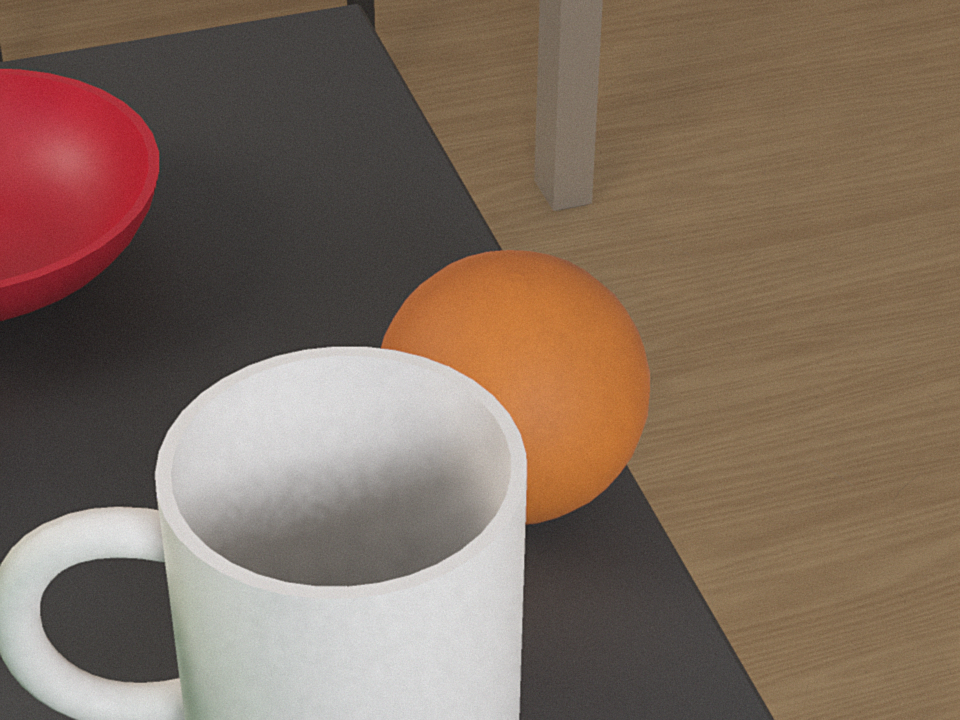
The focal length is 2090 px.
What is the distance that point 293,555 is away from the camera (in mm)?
464

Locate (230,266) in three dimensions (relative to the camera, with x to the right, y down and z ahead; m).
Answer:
(-0.071, -0.027, 0.599)

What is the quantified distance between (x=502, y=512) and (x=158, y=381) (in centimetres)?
18.8

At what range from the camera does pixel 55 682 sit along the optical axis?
0.433 metres

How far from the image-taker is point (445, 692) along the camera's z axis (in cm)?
40.4

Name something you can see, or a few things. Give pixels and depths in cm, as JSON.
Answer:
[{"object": "mug", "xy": [317, 514], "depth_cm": 45.9}]

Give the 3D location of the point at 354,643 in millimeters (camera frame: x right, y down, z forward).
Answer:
(-23, 52, 386)

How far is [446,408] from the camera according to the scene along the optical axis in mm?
432

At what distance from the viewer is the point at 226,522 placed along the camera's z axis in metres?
0.443

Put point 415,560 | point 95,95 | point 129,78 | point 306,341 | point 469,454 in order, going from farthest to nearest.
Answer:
point 129,78 → point 95,95 → point 306,341 → point 415,560 → point 469,454

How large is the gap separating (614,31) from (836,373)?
60.3 centimetres

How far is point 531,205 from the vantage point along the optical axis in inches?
80.24

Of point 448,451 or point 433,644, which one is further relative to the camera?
point 448,451

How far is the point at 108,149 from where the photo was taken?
2.006ft

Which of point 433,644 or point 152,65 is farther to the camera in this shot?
point 152,65

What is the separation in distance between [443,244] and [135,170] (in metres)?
0.091

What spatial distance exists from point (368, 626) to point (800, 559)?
4.328 feet

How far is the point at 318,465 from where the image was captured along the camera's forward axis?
0.450 metres
